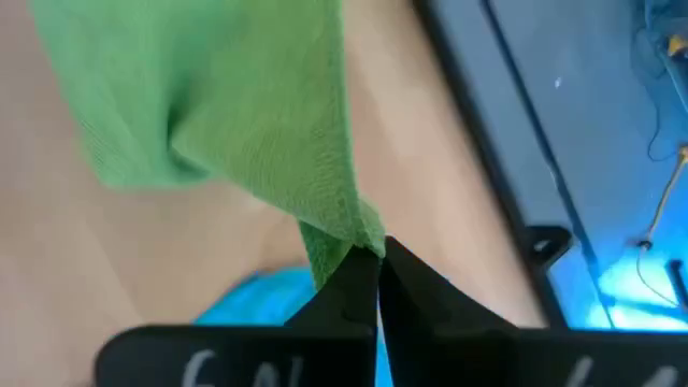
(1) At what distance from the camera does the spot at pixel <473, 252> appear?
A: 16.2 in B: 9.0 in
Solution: A
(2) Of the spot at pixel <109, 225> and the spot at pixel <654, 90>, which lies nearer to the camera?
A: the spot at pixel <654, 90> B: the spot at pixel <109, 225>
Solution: B
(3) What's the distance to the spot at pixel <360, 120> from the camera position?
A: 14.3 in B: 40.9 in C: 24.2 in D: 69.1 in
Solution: A
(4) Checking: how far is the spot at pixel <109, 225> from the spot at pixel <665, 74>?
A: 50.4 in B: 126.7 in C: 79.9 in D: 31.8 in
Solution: B
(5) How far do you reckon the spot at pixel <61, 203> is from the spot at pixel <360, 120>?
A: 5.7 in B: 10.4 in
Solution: B
